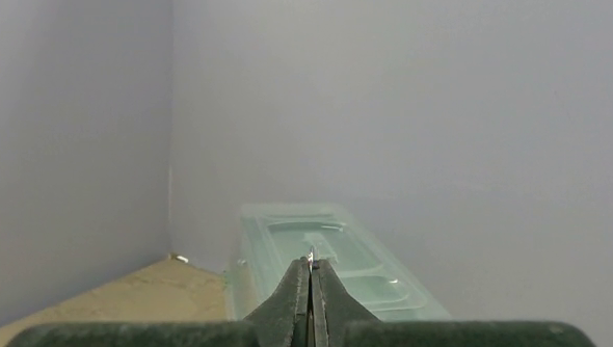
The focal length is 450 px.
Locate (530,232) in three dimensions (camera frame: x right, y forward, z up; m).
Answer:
(0.339, 0.673, -0.089)

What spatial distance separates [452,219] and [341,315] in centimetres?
68.1

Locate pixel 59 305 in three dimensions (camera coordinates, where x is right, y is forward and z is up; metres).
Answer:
(-0.450, 0.828, -0.242)

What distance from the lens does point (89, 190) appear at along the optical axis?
0.884 meters

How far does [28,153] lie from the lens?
0.769 metres

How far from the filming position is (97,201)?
35.44 inches

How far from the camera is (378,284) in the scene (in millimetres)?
517

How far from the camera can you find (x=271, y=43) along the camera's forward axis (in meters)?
0.857

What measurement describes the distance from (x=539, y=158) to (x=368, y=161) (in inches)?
10.75

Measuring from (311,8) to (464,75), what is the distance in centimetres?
29.9

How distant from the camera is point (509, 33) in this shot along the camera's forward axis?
0.646m

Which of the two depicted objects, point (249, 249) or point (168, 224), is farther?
point (168, 224)

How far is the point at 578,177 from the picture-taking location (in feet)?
2.062

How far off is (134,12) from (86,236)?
1.482 ft

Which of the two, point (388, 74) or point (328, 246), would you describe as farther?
point (388, 74)

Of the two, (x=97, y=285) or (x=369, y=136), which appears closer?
(x=369, y=136)

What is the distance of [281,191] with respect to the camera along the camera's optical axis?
2.948 feet

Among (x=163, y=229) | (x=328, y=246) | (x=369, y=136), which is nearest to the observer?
(x=328, y=246)

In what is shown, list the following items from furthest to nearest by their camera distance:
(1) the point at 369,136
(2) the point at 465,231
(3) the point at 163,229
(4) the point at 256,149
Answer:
1. (3) the point at 163,229
2. (4) the point at 256,149
3. (1) the point at 369,136
4. (2) the point at 465,231

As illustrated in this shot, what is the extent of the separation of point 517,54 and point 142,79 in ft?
2.342

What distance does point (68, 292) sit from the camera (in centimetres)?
88.0

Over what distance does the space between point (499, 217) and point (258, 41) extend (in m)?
0.541

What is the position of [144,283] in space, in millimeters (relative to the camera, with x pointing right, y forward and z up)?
(-330, 927, -224)
